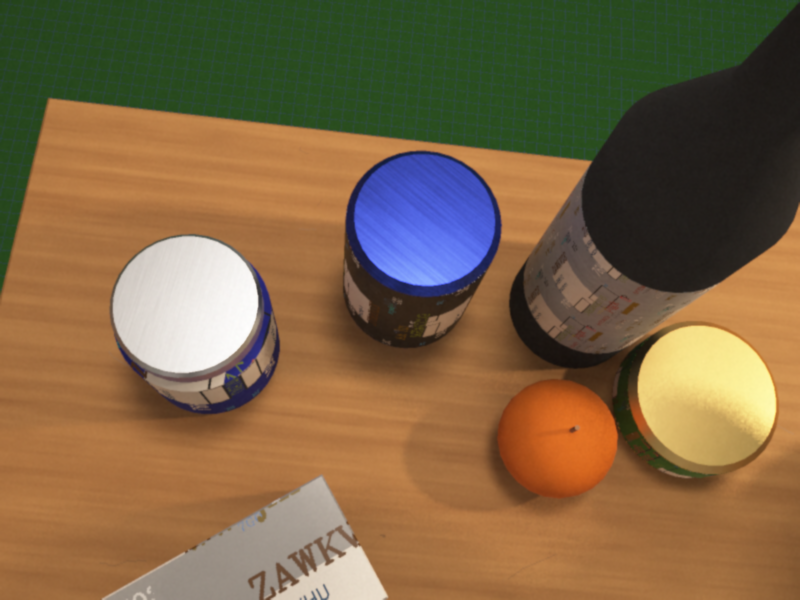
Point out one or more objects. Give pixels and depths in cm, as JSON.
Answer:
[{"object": "jar", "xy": [196, 323], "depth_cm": 37.8}]

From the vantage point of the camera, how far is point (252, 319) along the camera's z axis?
1.250ft

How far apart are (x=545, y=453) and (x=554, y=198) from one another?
0.17 metres

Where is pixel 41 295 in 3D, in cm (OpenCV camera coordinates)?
(-20.5, -0.3, 47.2)

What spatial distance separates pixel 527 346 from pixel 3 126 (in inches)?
44.72

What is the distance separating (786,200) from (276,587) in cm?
26.3

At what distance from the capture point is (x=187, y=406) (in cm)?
43.4

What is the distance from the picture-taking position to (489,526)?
1.490 feet

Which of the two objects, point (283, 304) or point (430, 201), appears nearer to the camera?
point (430, 201)

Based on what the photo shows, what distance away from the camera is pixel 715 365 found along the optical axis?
0.45m

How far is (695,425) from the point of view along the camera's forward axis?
444 mm

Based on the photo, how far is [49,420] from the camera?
452mm

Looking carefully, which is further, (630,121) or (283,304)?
(283,304)

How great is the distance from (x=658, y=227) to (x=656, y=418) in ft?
0.57

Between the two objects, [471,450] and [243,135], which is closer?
[471,450]

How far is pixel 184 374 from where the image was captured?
372 mm

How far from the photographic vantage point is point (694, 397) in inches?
17.64

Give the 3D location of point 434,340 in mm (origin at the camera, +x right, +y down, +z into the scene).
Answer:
(20, 23, 472)
